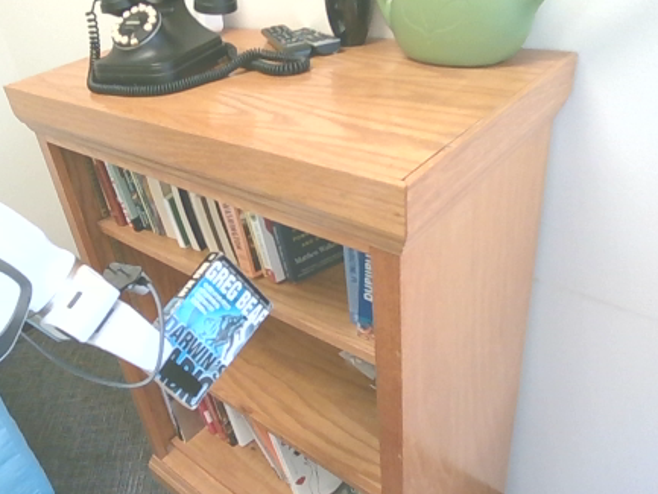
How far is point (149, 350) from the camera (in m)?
0.621
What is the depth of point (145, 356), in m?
0.619
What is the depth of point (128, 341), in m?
0.611
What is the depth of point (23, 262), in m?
0.605
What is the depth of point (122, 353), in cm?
60.8
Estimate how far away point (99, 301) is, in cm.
60.7
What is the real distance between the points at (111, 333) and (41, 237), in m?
0.126
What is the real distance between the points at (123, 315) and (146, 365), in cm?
5.7
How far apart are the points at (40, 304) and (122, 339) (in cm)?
9.4
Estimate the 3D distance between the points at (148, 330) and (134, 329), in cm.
1.4
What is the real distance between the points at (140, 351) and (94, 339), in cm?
4.7
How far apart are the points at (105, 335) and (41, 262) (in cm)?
10.1
